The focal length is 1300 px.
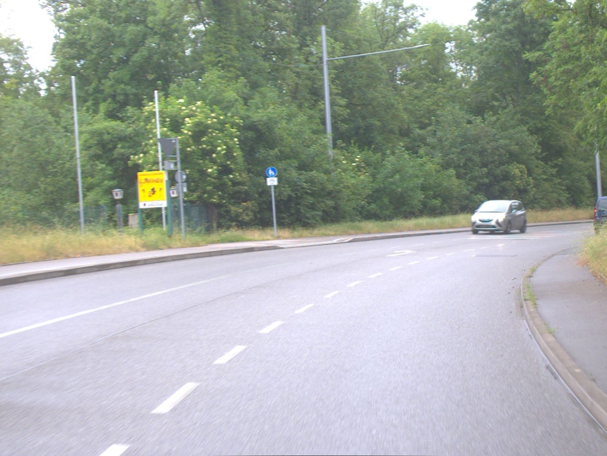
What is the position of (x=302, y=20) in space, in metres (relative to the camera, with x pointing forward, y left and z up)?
(67.87, 0.06, 10.73)

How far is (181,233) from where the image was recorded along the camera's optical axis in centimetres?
4336

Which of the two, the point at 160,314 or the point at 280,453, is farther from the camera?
the point at 160,314

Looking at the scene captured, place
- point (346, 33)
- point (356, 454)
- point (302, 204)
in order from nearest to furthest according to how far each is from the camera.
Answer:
point (356, 454) < point (302, 204) < point (346, 33)

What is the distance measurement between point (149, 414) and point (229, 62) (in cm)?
5386

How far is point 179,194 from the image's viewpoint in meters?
43.6

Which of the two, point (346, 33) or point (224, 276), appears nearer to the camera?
point (224, 276)

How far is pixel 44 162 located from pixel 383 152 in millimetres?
24192

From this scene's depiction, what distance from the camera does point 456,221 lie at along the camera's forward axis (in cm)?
7317

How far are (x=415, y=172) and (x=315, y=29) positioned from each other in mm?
10484

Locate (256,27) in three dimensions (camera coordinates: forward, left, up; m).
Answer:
(67.08, 2.41, 10.28)

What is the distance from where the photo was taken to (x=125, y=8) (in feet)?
232

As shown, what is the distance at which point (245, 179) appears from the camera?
54528 millimetres

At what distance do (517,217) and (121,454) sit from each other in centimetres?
5544

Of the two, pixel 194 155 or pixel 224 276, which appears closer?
pixel 224 276

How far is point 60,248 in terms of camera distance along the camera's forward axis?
111 ft

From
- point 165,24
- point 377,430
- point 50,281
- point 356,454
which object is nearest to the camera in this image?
point 356,454

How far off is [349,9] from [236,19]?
18.5 meters

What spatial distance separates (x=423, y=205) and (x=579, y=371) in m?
66.4

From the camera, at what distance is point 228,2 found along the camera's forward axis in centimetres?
6210

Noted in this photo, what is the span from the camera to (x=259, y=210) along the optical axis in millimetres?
54776

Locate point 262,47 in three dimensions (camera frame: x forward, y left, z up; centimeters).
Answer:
(6631, 207, 914)

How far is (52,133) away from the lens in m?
62.9
